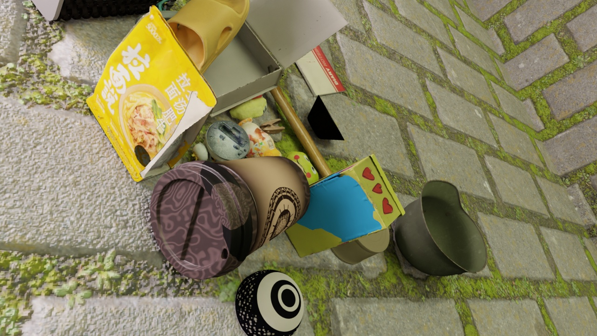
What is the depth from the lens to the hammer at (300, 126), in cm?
96.7
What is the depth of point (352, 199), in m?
0.739
